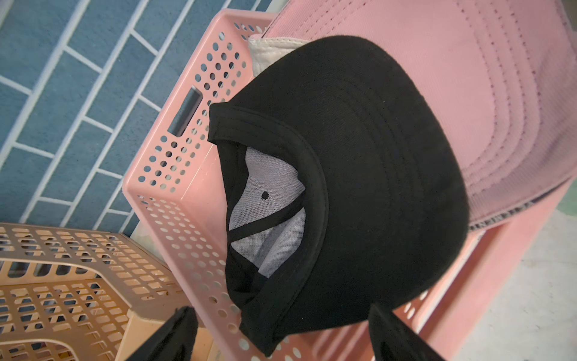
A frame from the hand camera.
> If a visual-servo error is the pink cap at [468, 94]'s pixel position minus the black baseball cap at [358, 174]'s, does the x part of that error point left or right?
right
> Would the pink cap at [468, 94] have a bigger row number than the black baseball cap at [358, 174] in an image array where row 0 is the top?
no
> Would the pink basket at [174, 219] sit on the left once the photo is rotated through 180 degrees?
no
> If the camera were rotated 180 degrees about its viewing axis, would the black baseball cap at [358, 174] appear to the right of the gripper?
no
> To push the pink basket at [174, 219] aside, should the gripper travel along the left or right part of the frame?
left
